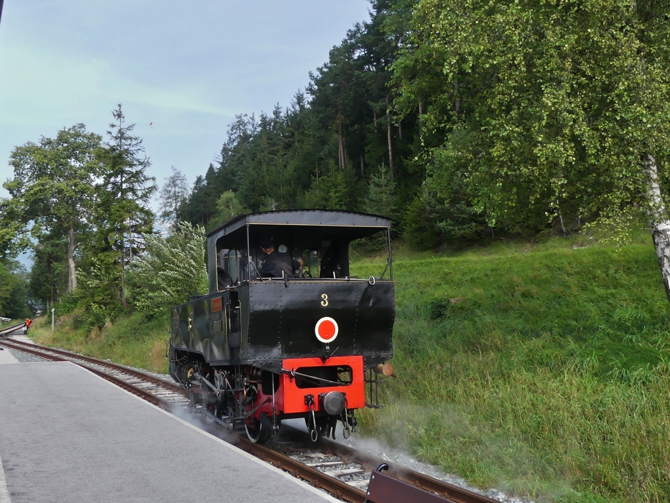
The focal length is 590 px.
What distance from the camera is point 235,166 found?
7230 centimetres

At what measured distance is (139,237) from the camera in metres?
33.1

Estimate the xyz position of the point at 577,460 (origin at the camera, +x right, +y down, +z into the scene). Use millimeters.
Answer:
(2553, 2199, 6238)

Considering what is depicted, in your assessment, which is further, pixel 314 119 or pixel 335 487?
pixel 314 119

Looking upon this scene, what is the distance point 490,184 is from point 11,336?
48228mm

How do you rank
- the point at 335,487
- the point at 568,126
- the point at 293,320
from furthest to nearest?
the point at 568,126 > the point at 293,320 > the point at 335,487

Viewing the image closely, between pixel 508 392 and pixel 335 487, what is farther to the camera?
pixel 508 392

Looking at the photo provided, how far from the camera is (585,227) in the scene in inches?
397

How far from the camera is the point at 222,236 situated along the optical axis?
862 cm

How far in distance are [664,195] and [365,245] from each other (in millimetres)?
22548

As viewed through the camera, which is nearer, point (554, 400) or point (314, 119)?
point (554, 400)

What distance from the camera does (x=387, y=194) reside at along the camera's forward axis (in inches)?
1299

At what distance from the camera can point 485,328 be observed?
40.3ft

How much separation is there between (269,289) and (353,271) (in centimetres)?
1145

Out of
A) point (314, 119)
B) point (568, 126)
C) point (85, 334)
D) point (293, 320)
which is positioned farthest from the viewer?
point (314, 119)

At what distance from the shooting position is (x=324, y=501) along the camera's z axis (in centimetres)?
509

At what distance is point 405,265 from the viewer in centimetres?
2280

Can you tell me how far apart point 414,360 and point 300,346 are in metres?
4.63

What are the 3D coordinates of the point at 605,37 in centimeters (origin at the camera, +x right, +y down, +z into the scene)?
(432, -341, 946)

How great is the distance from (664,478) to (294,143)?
57.9 m

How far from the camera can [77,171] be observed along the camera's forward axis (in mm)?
42703

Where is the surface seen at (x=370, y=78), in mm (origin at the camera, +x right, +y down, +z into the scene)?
(2282, -11046, 37733)

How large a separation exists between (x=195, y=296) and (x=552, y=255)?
10.4m
